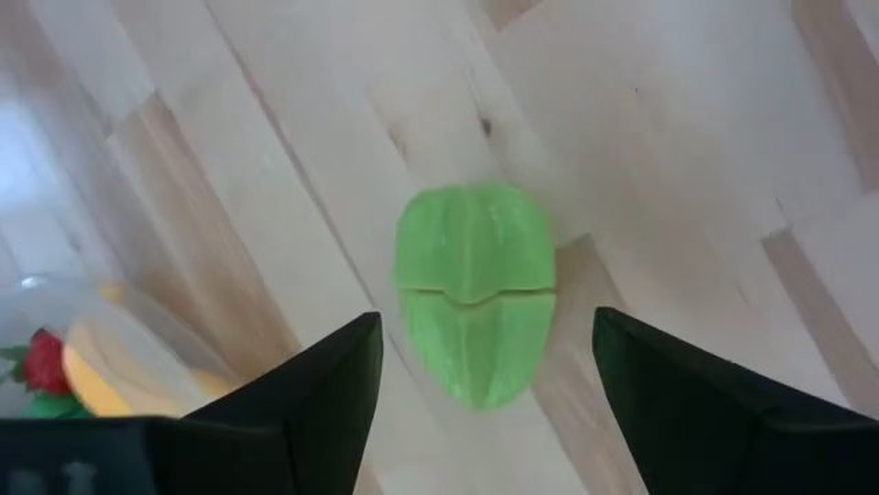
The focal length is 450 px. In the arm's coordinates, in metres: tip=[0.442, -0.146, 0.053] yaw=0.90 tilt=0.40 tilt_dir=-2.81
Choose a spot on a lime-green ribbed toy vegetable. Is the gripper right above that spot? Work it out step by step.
Lime-green ribbed toy vegetable: at (474, 270)
Where the gripper would land: (508, 303)
Error right in the image ≈ -0.009 m
Error up in the image ≈ 0.010 m
Image right, in the arm's axes = (cos(yaw), sin(yaw)) = (cos(0.90), sin(0.90)) = (0.622, 0.783)
Image up, in the arm's axes = (-sin(yaw), cos(yaw)) = (-0.783, 0.622)
Move = error right · image right + error up · image up = -0.009 · (0.622, 0.783) + 0.010 · (-0.783, 0.622) = (-0.013, -0.001) m
New position = tip + move = (0.442, -0.146) + (-0.013, -0.001) = (0.429, -0.147) m
Length of the move = √((-0.013)² + (-0.001)²) = 0.013 m
Lined up (within 0.02 m)? 0.013 < 0.02, so yes
